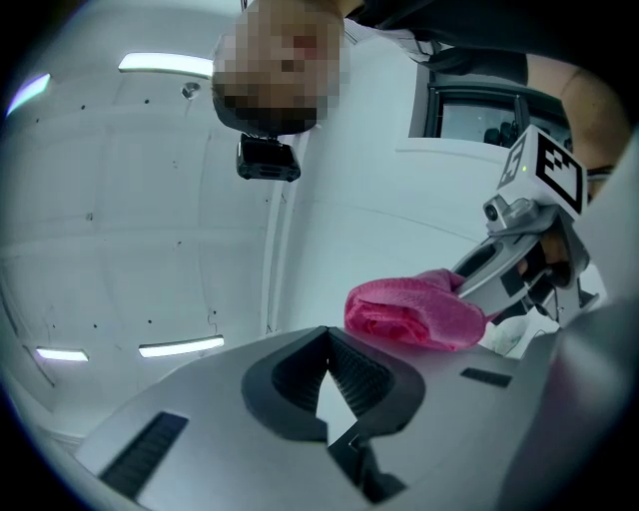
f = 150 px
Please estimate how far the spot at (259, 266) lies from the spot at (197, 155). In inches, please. About 70.6 in
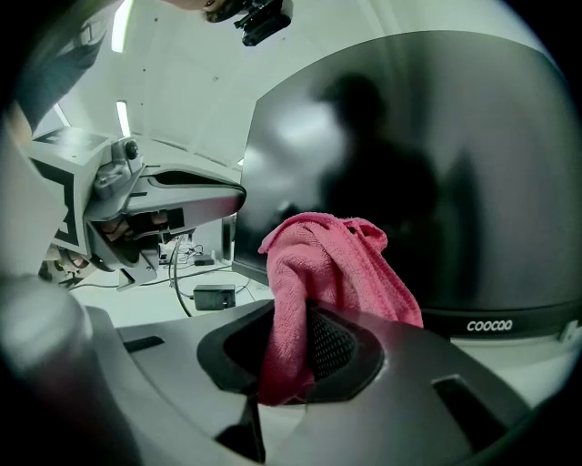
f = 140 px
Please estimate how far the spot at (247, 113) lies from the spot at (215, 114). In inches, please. About 28.6 in
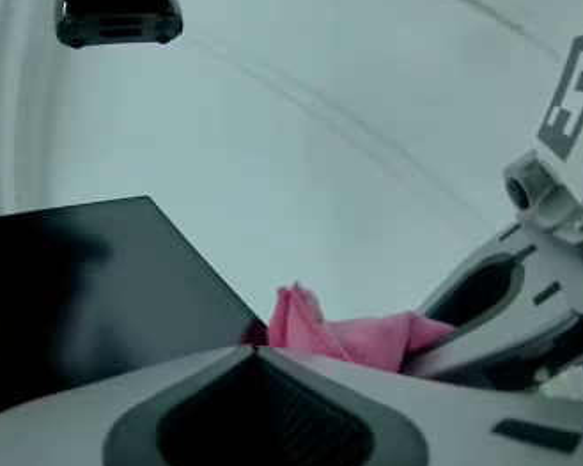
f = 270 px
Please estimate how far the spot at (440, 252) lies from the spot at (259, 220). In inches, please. About 15.0 in
